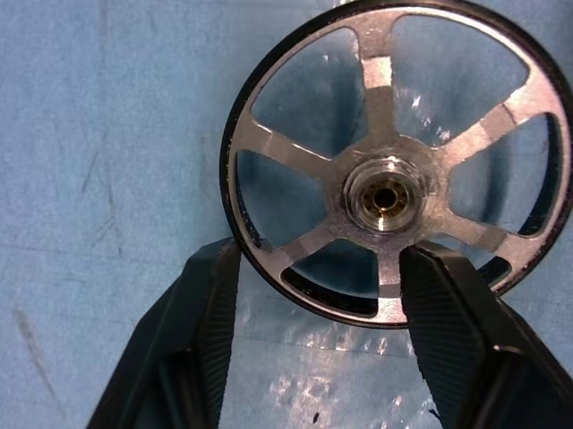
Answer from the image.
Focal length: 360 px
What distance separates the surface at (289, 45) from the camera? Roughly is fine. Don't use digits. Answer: Ninety millimetres.
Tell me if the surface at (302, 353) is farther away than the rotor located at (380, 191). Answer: Yes.
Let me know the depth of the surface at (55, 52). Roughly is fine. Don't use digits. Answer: One hundred seventeen millimetres.
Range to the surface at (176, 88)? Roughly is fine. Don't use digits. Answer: One hundred fifteen millimetres.
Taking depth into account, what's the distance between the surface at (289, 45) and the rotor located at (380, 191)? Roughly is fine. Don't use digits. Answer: Forty-five millimetres.
